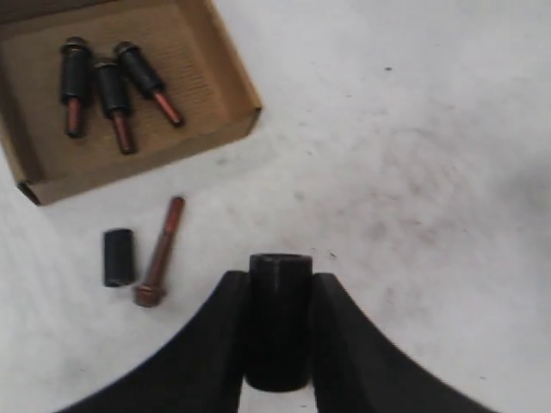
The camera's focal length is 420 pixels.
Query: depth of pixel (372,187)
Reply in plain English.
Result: The camera is separated from pixel (372,187) by 333 mm.
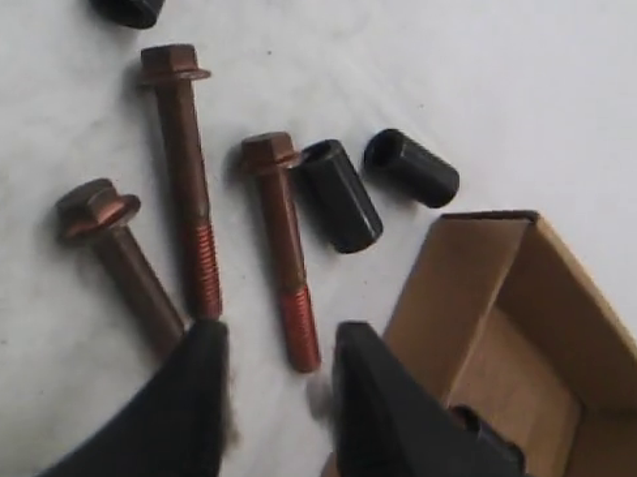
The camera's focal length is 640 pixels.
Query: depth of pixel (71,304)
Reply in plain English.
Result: The camera is separated from pixel (71,304) by 146 mm.
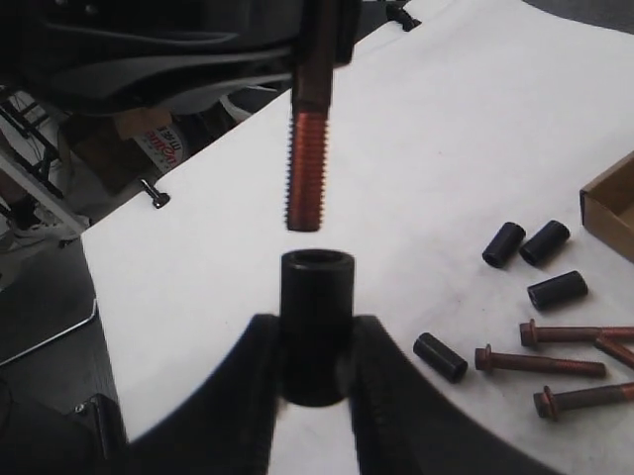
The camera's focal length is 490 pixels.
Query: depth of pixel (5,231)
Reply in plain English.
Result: The camera is separated from pixel (5,231) by 2108 mm.
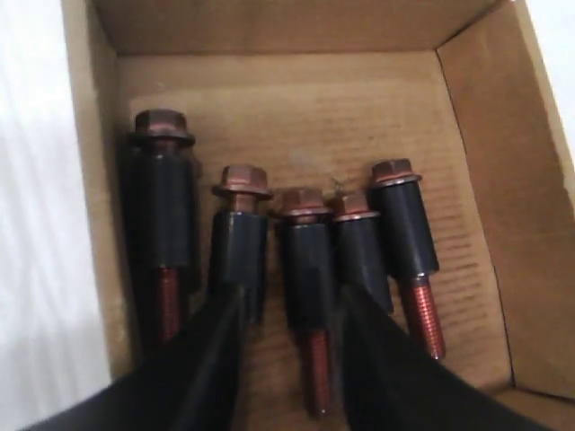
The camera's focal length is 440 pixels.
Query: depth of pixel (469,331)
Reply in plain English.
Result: The camera is separated from pixel (469,331) by 175 mm.
